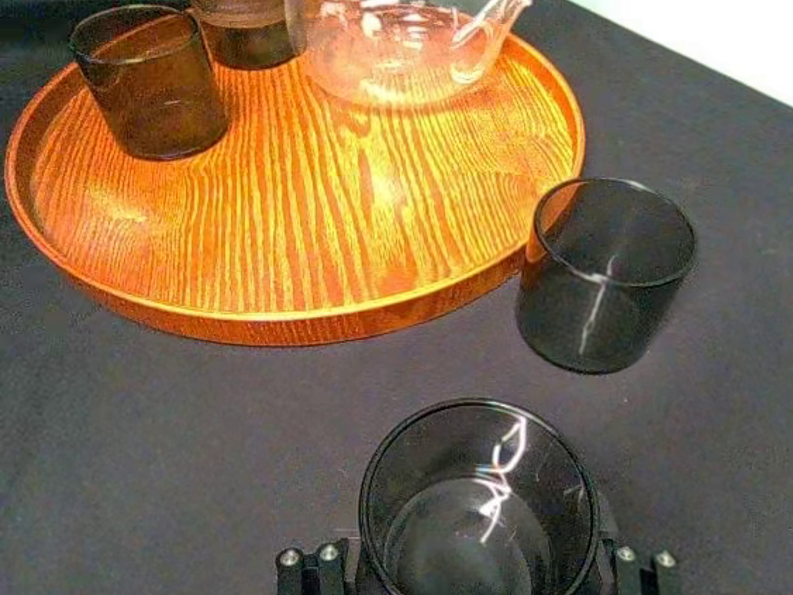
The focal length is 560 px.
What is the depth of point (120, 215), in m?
0.292
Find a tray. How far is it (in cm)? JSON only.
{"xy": [335, 220], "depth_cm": 29.7}
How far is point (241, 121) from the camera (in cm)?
35.0
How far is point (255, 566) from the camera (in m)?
0.192
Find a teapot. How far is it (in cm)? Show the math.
Position in the image: (376, 51)
Edge pixels: (296, 51), (499, 51)
Size in pixels = 499 - 296 = 203 px
True size ~ 12.9 cm
Distance from the camera = focal length * true size / size in pixels = 560 * 12.9 / 203 = 35.6 cm
